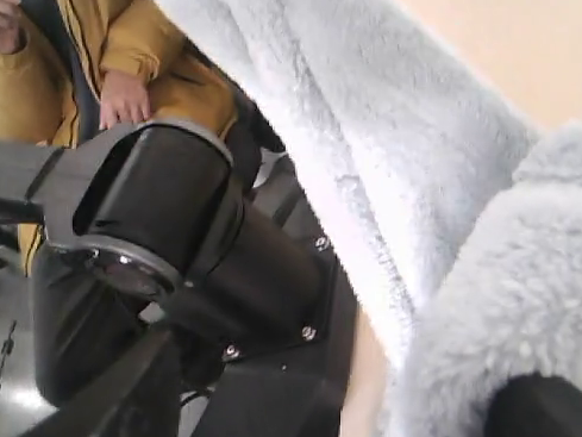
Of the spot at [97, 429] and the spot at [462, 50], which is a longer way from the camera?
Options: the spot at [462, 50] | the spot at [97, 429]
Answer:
the spot at [462, 50]
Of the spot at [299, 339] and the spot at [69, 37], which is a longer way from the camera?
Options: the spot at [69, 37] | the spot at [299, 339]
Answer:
the spot at [69, 37]
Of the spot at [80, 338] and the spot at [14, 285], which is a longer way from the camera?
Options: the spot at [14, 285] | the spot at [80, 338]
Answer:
the spot at [14, 285]
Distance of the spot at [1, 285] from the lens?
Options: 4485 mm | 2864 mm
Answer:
2864 mm
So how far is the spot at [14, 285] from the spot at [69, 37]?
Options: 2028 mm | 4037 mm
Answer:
2028 mm
